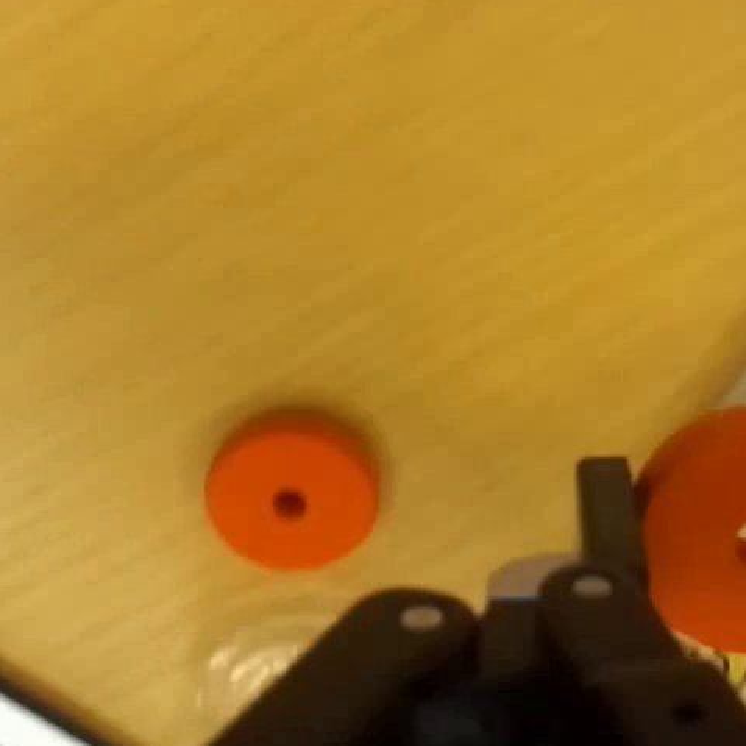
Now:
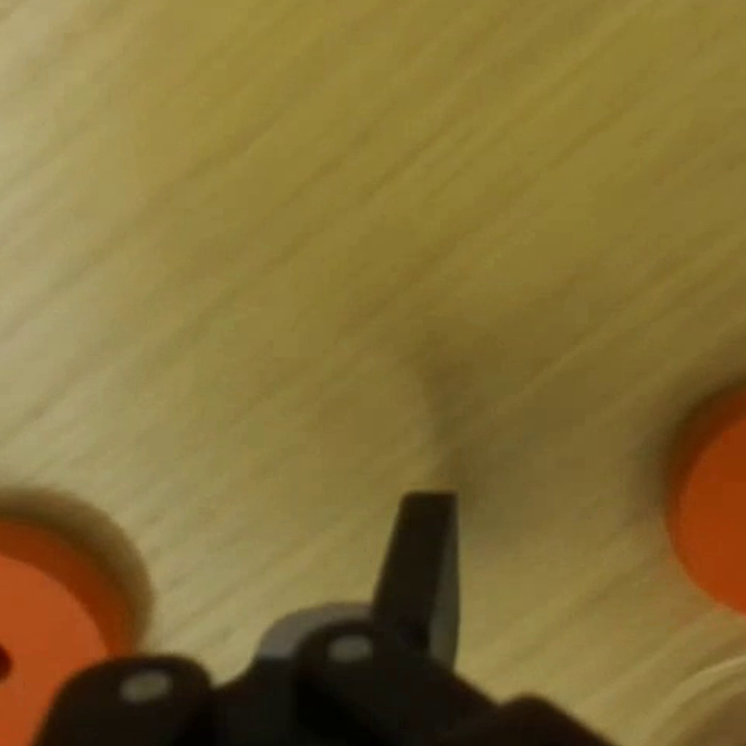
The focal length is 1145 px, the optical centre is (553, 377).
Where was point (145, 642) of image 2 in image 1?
out of view
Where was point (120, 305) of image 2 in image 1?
out of view
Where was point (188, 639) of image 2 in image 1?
out of view
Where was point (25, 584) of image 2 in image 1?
out of view
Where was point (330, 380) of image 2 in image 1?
out of view
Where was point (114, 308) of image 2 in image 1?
out of view
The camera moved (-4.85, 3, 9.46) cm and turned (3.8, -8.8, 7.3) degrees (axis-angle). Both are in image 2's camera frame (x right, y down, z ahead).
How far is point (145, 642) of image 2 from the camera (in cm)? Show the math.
Same point in image 1: out of view, so can't triangulate
Depth ≈ 17.5 cm
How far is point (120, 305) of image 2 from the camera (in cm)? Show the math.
Same point in image 1: out of view, so can't triangulate
Depth ≈ 15.7 cm
